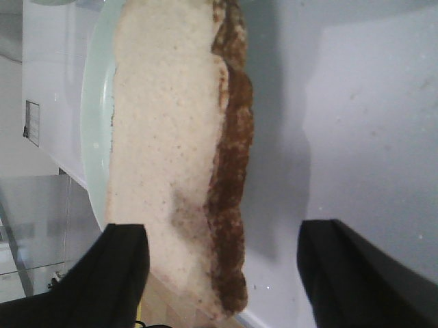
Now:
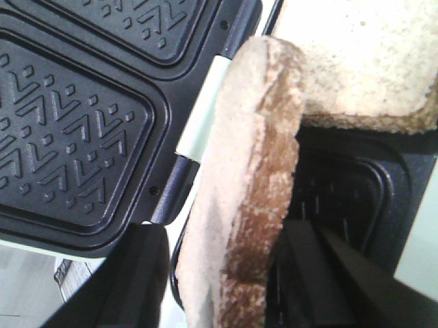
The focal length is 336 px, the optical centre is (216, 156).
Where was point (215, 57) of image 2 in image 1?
out of view
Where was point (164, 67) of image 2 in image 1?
out of view
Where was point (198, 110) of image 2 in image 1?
out of view
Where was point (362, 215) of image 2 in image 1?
out of view
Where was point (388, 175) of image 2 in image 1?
out of view
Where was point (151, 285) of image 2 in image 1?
on the gripper
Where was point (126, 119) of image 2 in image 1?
out of view
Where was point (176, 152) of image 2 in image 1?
out of view
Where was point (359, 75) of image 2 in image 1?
out of view
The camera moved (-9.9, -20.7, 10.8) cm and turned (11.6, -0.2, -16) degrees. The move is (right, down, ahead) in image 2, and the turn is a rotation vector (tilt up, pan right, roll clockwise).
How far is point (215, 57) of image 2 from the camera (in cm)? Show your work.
In image 1: out of view, so can't triangulate
Depth by eye ≈ 24.1 cm
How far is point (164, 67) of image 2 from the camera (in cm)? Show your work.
In image 1: out of view, so can't triangulate
Depth by eye ≈ 23.0 cm
